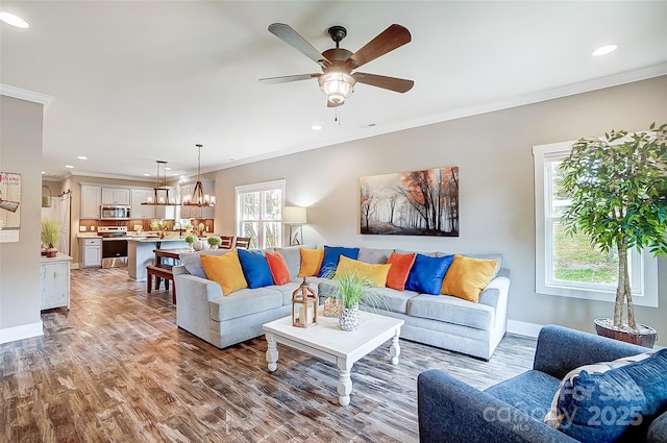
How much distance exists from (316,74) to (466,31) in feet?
3.97

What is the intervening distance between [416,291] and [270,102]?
291cm

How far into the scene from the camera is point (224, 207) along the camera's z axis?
788 cm

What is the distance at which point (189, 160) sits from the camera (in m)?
7.16

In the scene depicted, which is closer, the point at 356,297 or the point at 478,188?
the point at 356,297

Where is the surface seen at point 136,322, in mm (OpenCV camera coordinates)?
(-2578, 1320, 3953)

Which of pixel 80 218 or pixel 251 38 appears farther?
pixel 80 218

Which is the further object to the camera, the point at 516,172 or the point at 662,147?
the point at 516,172

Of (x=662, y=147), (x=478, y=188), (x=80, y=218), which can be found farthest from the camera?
(x=80, y=218)

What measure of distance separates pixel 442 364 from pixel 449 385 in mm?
1865

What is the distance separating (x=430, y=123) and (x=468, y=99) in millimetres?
680

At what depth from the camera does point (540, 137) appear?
3.45 meters

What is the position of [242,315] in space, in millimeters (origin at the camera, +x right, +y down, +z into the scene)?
(-974, 1002, 3234)

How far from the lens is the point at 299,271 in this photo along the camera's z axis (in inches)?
183

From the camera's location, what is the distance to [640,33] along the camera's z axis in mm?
2377

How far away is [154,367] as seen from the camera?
9.02 feet

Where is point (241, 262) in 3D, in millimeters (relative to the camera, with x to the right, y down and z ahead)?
(-1145, 505, 3760)

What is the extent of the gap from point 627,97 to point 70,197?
12.0 meters

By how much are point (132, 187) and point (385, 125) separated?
28.7ft

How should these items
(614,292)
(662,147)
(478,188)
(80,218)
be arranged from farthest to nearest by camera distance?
(80,218)
(478,188)
(614,292)
(662,147)

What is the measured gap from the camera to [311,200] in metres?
5.77

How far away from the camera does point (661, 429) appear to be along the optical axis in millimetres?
818

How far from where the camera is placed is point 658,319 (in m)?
2.87
